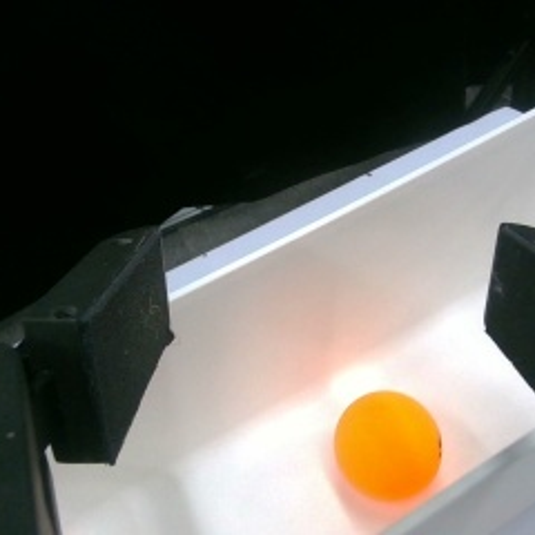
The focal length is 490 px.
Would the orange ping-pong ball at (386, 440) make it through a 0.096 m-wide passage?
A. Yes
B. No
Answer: A.
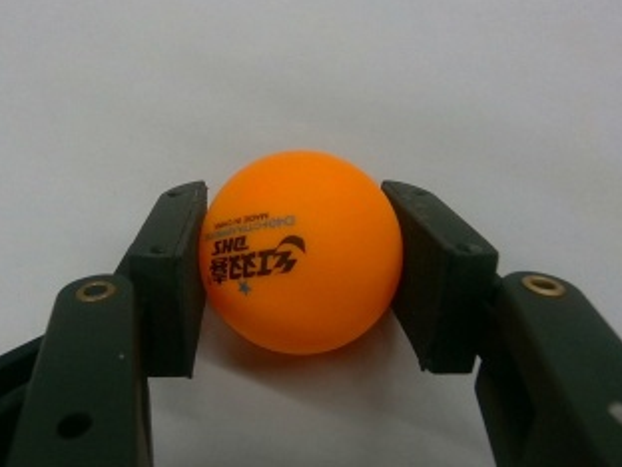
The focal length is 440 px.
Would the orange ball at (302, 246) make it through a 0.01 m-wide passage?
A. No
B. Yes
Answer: A.
